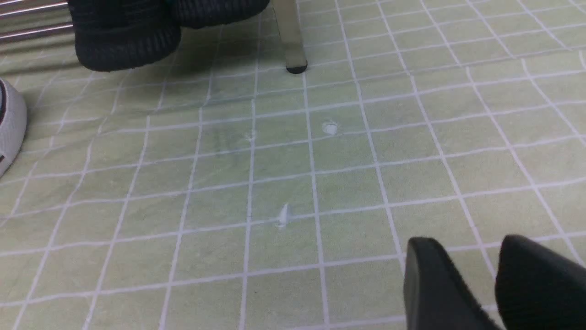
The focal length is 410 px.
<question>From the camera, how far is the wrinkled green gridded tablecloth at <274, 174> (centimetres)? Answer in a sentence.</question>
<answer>Seen from the camera, the wrinkled green gridded tablecloth at <274, 174> lies at a depth of 32.1cm.</answer>
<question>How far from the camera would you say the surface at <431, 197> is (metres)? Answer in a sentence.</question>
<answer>Looking through the camera, the surface at <431, 197> is about 0.285m away.</answer>
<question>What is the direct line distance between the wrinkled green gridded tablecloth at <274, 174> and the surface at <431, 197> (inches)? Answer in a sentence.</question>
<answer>Going straight from the wrinkled green gridded tablecloth at <274, 174> to the surface at <431, 197> covers 4.6in.</answer>
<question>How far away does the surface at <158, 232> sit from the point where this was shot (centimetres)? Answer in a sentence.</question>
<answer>The camera is separated from the surface at <158, 232> by 29.4cm.</answer>
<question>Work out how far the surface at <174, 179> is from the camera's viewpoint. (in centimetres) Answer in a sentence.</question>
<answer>The distance between the lens and the surface at <174, 179> is 33.0cm.</answer>
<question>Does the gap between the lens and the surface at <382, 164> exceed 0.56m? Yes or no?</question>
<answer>no</answer>
